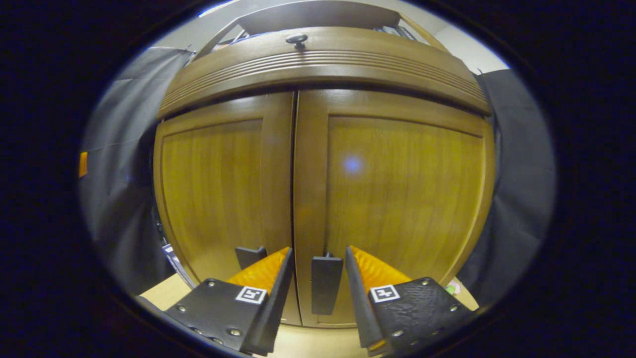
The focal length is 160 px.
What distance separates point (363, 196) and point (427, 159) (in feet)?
0.27

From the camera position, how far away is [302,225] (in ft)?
0.52

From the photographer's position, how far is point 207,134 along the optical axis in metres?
0.15

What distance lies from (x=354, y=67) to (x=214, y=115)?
0.17 meters

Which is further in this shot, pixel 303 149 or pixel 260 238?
pixel 260 238

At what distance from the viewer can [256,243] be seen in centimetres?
17.2

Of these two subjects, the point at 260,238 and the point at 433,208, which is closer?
the point at 433,208

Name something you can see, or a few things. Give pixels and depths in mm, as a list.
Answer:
- stiff wooden door (397, 198): 146 mm

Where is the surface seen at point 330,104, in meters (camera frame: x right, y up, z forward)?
(0.011, 0.085, 0.135)

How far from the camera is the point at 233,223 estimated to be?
0.558ft

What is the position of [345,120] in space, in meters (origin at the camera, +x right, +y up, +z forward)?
(0.025, 0.066, 0.137)

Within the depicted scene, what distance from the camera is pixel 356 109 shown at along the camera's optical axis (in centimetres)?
13.4

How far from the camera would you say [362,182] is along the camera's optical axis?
0.15m

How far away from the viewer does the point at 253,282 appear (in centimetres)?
7.9

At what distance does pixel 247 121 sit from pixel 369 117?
4.98 inches

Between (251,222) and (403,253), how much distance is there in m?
0.19

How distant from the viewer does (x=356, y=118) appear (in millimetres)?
136
